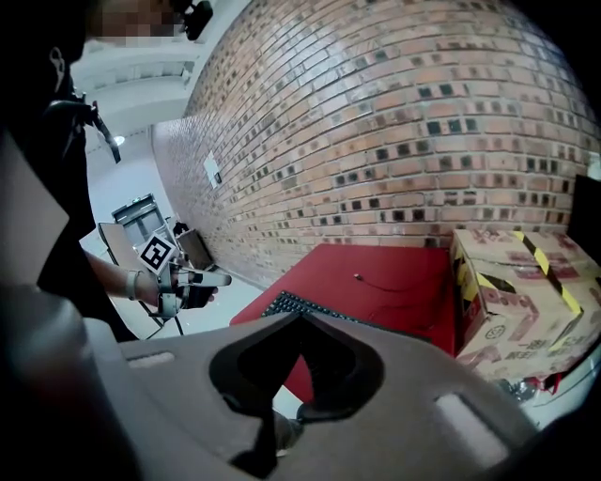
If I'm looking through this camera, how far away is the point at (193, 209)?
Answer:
218.1 cm.
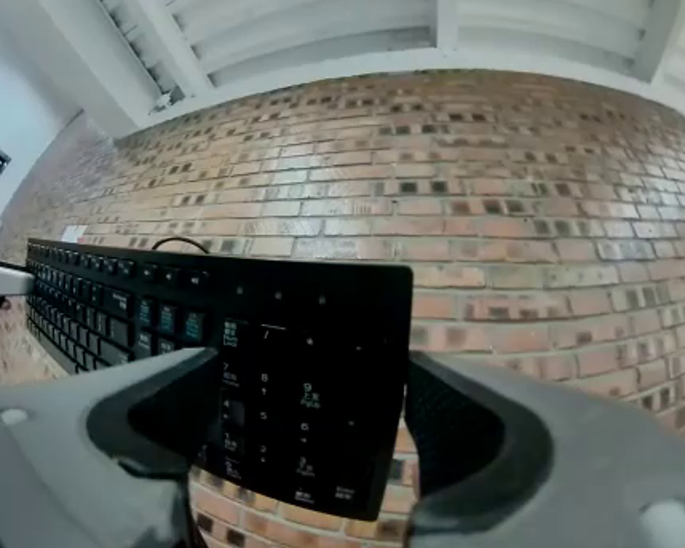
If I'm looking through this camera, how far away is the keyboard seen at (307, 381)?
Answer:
9.7 cm.
